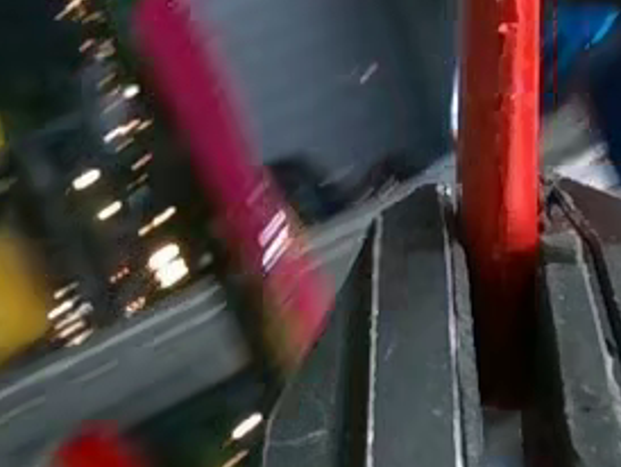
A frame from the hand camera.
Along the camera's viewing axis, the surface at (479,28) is 7.3cm out.
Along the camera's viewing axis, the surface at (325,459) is 6.6cm out.
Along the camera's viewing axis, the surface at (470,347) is 7.1cm out.
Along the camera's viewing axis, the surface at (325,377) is 7.1cm out.
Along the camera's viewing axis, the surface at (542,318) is 7.6cm out.
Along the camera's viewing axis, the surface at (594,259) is 7.7cm out.
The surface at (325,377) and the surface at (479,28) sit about 3.1cm from each other.
